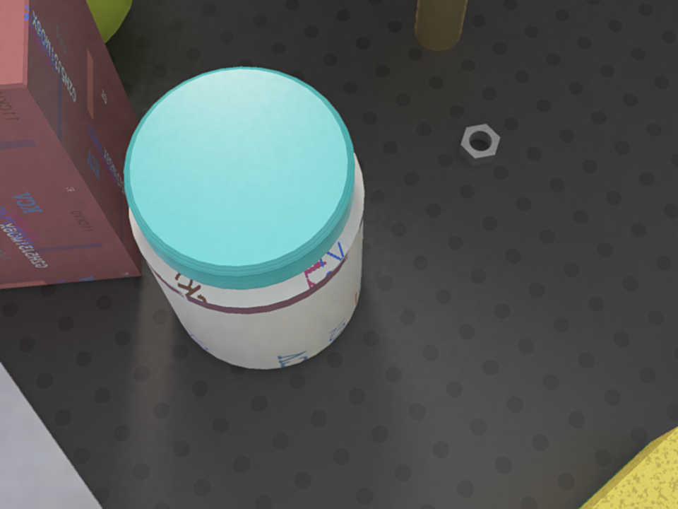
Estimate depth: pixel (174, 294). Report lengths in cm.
26.8cm
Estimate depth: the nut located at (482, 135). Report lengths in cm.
35.4cm
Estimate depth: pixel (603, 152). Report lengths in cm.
35.4cm
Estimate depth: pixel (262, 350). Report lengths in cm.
29.8cm
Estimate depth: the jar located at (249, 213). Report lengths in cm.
24.4cm
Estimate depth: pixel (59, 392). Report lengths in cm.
32.4cm
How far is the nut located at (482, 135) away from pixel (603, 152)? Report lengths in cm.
4.6cm
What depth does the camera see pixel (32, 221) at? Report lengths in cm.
28.4cm
